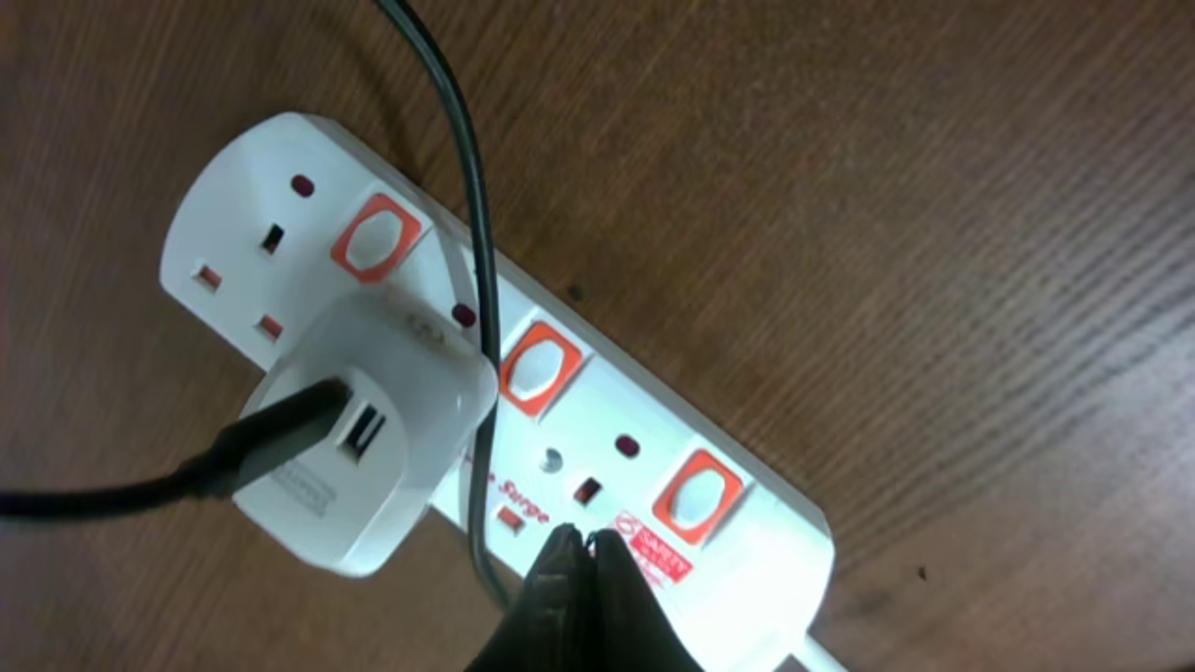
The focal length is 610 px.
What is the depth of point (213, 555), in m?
0.227
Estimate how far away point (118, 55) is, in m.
0.189
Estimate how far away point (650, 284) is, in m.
0.173
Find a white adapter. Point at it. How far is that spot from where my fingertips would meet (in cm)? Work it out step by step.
Where the fingertips would meet: pixel (591, 557), depth ≈ 9.5 cm
White adapter: pixel (338, 503), depth ≈ 13.7 cm
Forward = object depth - fingertip depth = 13.7 - 9.5 = 4.2 cm
Right of the fingertips ≈ -5.7 cm
Down from the fingertips ≈ 0.3 cm
Straight-line distance = √(forward² + right² + down²) = √(4.2² + (-5.7)² + 0.3²) = 7.1 cm
